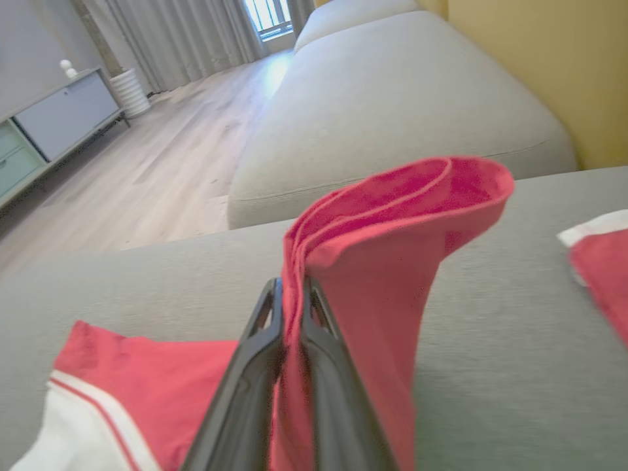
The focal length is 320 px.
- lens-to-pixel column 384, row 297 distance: 0.13 metres
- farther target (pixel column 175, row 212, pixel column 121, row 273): pixel column 175, row 212
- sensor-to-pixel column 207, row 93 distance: 2.87 metres
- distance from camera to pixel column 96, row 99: 2.42 metres
